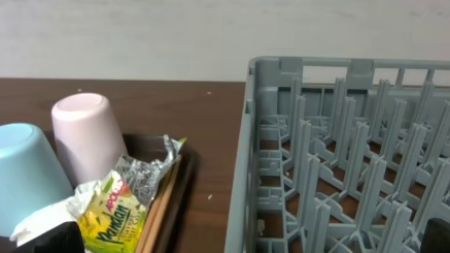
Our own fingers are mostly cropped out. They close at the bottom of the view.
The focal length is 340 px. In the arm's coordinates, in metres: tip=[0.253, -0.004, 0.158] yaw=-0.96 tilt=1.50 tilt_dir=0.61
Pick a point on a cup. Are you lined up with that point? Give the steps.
Cup: at (21, 180)
Spot straight below the gripper: below the image
Gap right in the image ≈ -0.195 m
Gap up in the image ≈ 0.154 m
Image right, in the arm's axes = (cos(yaw), sin(yaw)) = (cos(-0.96), sin(-0.96)) = (0.574, -0.819)
Image up, in the arm's axes = (-sin(yaw), cos(yaw)) = (0.819, 0.574)
Move = gap right × image right + gap up × image up = -0.195 × (0.574, -0.819) + 0.154 × (0.819, 0.574) = (0.014, 0.248) m
Target = tip + move = (0.253, -0.004) + (0.014, 0.248) = (0.267, 0.244) m
Length of the move = √(0.014² + 0.248²) = 0.248 m
Lined up (within 0.02 m)? 0.248 ≥ 0.02, so no
